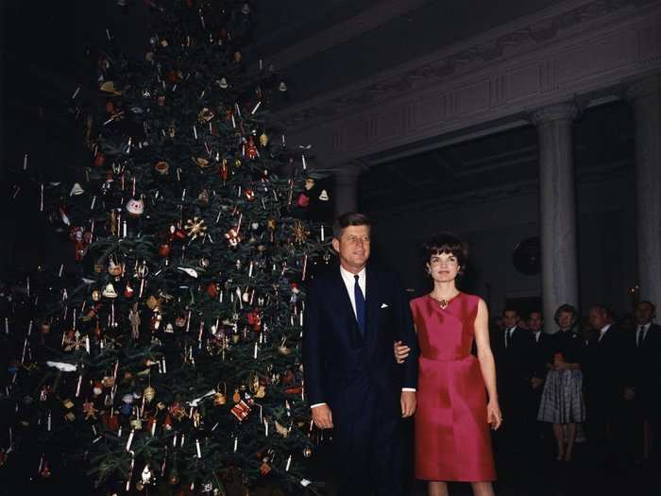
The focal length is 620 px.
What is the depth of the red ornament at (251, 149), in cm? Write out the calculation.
Edges: (249, 136), (254, 159)
Real span ≈ 18.6 cm
Apparent span = √((254 - 249)² + (159 - 136)²) = 24 px
Distance = focal length × real span / apparent span = 620 × 18.6 / 24 = 480.5 cm
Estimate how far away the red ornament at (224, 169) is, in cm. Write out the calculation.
Edges: (224, 158), (224, 181)
Real span ≈ 17.2 cm
Apparent span = 181 - 158 = 23 px
Distance = focal length × real span / apparent span = 620 × 17.2 / 23 = 463.7 cm
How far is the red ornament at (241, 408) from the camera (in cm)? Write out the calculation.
Edges: (252, 399), (235, 417)
Real span ≈ 16.8 cm
Apparent span = √((252 - 235)² + (417 - 399)²) = 25 px
Distance = focal length × real span / apparent span = 620 × 16.8 / 25 = 416.6 cm
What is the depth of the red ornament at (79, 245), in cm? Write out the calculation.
Edges: (74, 227), (81, 260)
Real span ≈ 24.6 cm
Apparent span = √((81 - 74)² + (260 - 227)²) = 34 px
Distance = focal length × real span / apparent span = 620 × 24.6 / 34 = 448.6 cm
